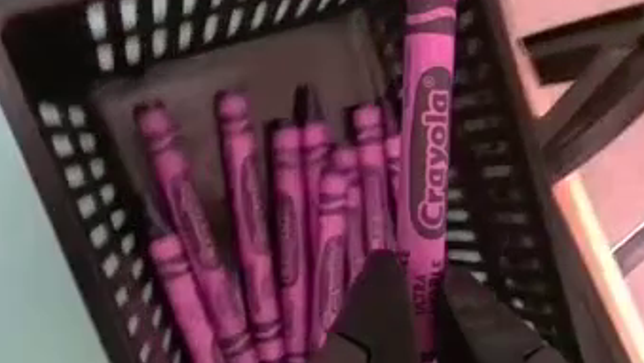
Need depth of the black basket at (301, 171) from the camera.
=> I'd estimate 19 cm.
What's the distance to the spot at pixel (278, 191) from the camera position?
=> Around 18 cm.
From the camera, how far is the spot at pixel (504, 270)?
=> The spot at pixel (504, 270) sits about 17 cm away.
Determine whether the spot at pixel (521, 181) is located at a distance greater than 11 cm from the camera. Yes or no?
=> Yes
